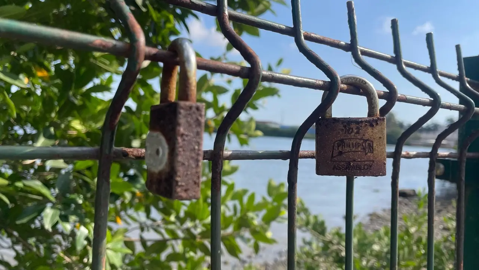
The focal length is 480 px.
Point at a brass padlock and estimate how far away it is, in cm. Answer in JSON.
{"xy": [176, 131], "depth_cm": 22.3}
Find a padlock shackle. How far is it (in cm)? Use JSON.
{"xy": [184, 73], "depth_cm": 23.1}
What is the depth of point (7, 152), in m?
0.23
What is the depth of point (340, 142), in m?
0.32
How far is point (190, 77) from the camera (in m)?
0.23
